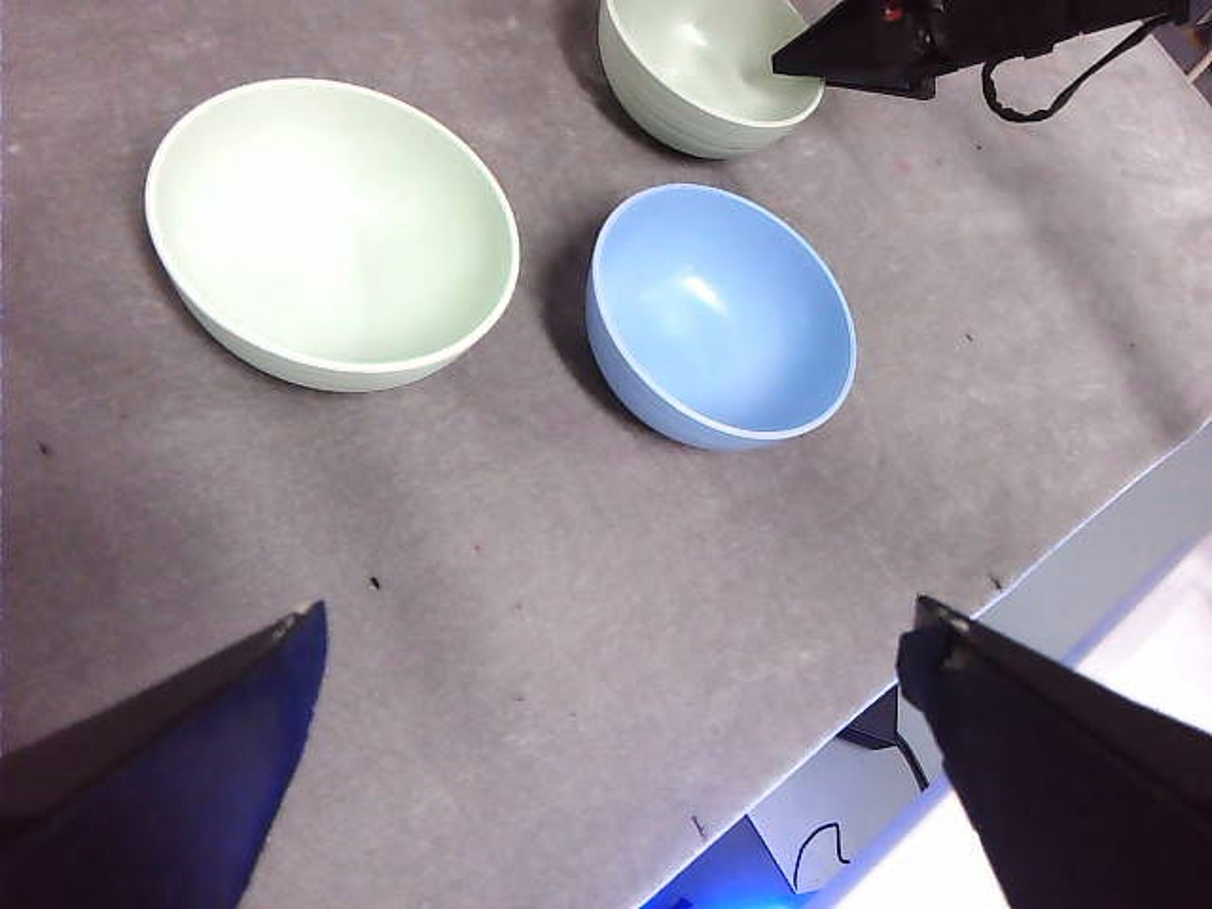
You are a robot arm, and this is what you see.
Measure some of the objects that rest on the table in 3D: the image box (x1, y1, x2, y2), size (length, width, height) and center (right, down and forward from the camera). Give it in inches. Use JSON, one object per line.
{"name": "blue bowl", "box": [587, 184, 856, 451], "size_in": [5.4, 5.2, 2.2], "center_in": [1.9, -2.3, 16.5]}

